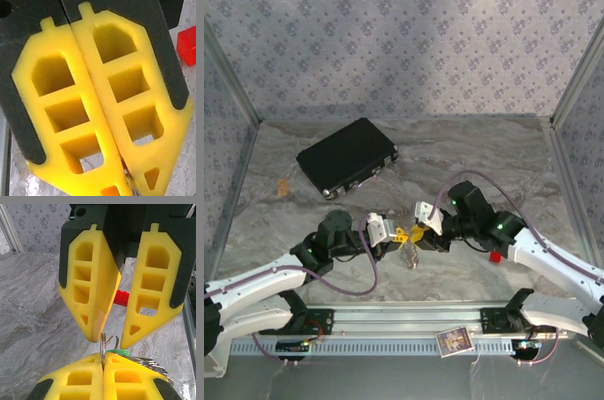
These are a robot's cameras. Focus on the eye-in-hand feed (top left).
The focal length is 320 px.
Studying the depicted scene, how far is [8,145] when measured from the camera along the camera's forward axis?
347 millimetres

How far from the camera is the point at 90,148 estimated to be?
99 millimetres

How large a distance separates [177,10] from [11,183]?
239mm

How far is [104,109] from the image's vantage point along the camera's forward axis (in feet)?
0.30

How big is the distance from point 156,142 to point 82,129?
2.2 centimetres

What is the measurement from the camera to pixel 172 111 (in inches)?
3.64

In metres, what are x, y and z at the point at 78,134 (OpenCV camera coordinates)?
(-0.005, 0.010, 0.091)

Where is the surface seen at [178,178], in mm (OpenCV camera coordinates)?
(75, 75, 290)

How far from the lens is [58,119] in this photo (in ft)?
0.32

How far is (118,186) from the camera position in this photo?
0.09 metres

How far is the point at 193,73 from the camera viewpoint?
1.167 ft

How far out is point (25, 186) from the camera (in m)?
0.31

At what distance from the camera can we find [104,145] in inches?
3.61

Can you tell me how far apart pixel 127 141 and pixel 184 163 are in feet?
0.73

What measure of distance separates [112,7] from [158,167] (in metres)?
0.05

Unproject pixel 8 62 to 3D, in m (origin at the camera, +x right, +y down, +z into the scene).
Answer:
(-0.024, -0.009, 0.092)

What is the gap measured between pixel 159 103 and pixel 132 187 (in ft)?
0.08

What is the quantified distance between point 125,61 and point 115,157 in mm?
27
